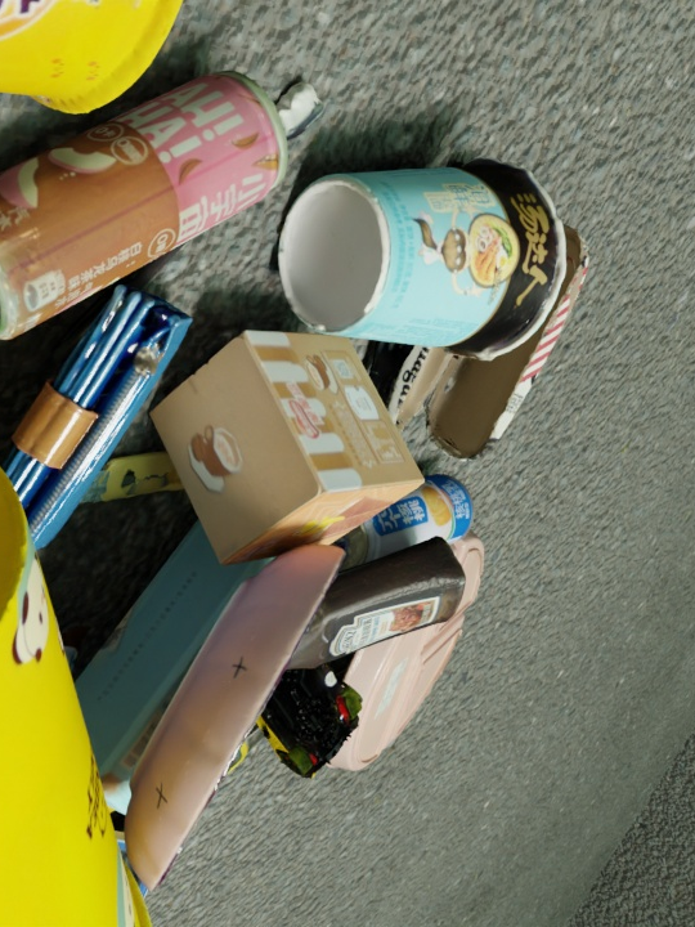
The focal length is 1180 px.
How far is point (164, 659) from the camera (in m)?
0.66
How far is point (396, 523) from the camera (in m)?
0.80
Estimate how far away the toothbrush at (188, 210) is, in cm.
54.6
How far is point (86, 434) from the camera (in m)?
0.51
